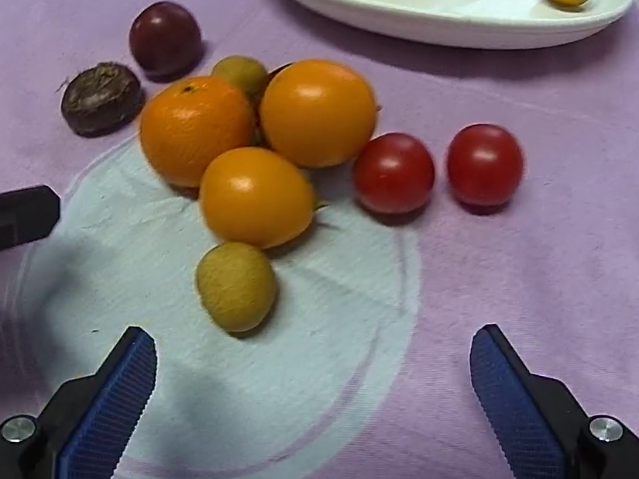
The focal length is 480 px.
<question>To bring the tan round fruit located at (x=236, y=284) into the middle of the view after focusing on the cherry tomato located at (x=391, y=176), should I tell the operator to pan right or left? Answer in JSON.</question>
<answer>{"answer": "left"}</answer>
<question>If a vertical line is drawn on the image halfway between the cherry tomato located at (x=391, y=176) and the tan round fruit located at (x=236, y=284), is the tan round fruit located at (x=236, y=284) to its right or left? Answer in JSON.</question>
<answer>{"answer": "left"}</answer>
